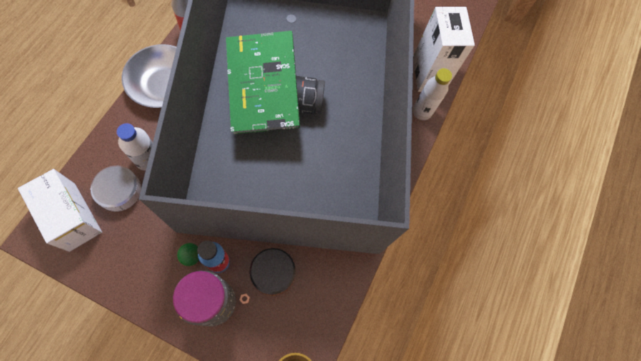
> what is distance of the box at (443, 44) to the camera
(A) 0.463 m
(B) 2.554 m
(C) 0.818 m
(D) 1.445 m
(C) 0.818 m
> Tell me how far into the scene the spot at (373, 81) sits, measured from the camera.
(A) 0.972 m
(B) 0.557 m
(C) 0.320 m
(A) 0.972 m
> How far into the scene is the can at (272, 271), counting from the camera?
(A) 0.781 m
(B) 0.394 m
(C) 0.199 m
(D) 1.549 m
(A) 0.781 m
